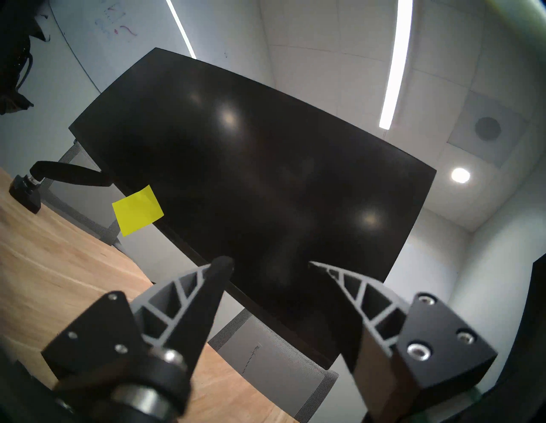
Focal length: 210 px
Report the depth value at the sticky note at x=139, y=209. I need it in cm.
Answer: 34.4 cm
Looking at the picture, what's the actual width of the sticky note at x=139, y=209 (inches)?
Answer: 3.0 in
